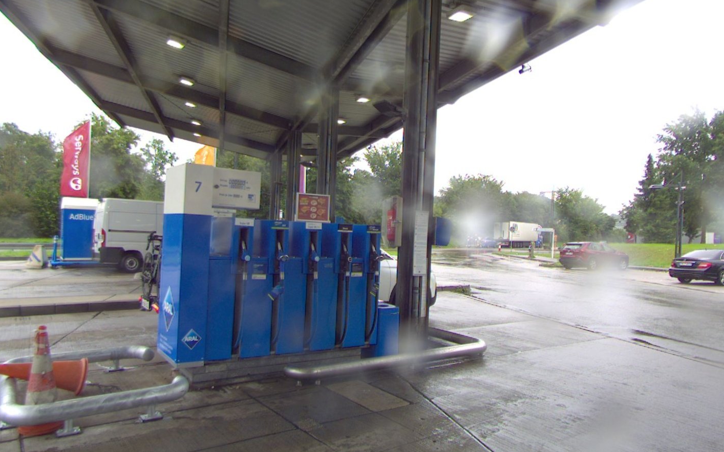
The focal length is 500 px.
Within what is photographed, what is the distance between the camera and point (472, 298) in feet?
37.5

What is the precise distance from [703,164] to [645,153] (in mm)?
5477

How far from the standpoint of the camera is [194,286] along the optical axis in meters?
4.54

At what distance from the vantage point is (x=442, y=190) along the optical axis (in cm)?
7844

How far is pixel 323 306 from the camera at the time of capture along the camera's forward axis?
5429mm

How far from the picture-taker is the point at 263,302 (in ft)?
16.4

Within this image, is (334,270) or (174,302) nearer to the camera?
(174,302)

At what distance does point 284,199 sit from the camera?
58.0 ft

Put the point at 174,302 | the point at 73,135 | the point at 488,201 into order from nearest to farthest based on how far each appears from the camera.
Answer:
the point at 174,302
the point at 73,135
the point at 488,201

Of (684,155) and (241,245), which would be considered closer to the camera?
(241,245)

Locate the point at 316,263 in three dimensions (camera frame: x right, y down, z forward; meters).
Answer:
(-0.49, 0.38, 5.35)

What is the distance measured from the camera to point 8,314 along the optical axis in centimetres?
759

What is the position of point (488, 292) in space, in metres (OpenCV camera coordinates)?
(3.15, 1.62, 12.90)

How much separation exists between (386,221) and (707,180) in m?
60.0

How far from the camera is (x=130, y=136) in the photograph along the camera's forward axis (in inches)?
1715

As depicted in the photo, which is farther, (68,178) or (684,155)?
(684,155)

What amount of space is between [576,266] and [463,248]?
1666 inches

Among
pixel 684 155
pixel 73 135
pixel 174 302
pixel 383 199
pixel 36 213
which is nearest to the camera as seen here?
pixel 174 302

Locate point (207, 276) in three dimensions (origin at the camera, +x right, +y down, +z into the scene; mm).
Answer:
(-1457, 460, 4657)

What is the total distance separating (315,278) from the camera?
5.34 m

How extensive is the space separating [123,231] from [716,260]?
72.6ft

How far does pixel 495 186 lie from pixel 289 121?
6804cm

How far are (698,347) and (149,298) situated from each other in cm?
715
